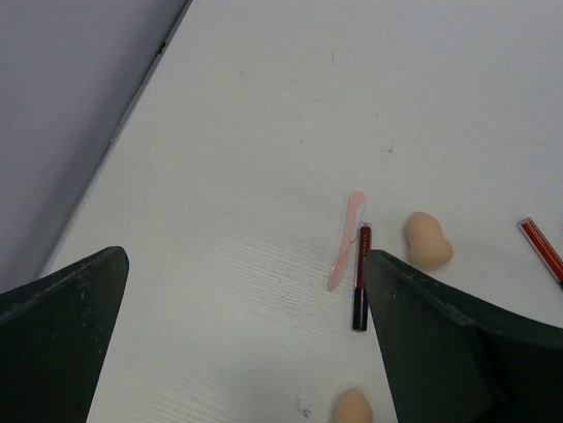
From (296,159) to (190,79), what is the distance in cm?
16.1

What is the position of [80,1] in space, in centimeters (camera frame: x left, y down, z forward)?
(19.9, -20.7, 38.4)

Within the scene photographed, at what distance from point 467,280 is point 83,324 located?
370 mm

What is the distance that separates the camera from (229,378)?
1.194 feet

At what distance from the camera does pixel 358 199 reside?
1.377ft

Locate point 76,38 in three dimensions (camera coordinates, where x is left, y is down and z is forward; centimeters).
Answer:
(20.9, -17.6, 39.8)

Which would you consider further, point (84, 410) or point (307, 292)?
point (307, 292)

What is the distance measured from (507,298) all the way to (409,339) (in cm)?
33.8

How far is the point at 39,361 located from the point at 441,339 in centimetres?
9.1

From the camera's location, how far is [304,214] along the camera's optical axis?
0.413 meters

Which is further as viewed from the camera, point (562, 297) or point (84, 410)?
point (562, 297)

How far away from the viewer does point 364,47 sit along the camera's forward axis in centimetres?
48.0

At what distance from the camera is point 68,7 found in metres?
0.372

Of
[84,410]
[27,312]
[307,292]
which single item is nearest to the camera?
[27,312]

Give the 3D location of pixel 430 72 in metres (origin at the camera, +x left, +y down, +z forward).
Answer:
(-0.170, -0.159, 0.470)

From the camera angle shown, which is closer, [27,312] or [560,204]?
[27,312]

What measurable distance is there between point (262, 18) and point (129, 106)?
0.640 feet

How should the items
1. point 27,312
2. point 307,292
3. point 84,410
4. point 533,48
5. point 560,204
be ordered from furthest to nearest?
point 533,48 > point 560,204 > point 307,292 > point 84,410 > point 27,312

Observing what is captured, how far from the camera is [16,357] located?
0.080 m

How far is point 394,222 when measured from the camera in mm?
412

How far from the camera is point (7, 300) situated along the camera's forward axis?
0.291 feet

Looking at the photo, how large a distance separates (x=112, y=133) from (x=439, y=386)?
1.486 ft

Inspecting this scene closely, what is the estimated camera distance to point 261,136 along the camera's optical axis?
0.442m
